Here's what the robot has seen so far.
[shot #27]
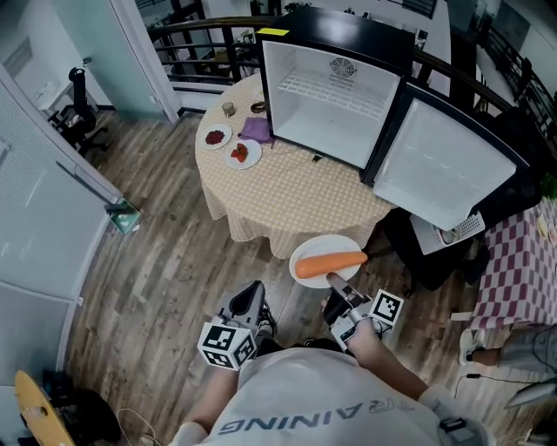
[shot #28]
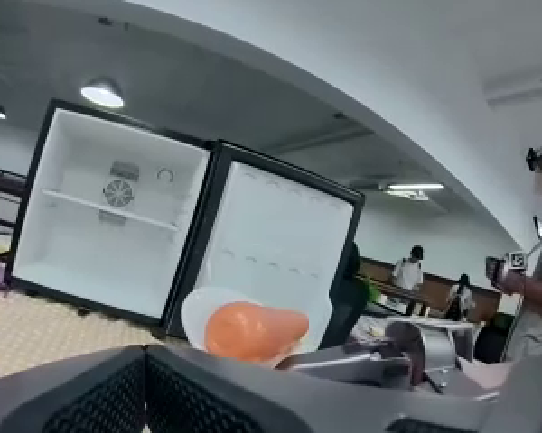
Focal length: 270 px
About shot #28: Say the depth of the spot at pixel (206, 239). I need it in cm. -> 54.8 centimetres
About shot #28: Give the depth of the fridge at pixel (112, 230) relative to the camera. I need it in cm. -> 66.5 centimetres
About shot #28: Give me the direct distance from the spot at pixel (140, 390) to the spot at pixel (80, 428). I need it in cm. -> 3.5 centimetres
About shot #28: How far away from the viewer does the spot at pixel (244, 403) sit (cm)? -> 6.8 centimetres
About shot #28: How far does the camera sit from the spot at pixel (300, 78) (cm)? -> 172.3 centimetres
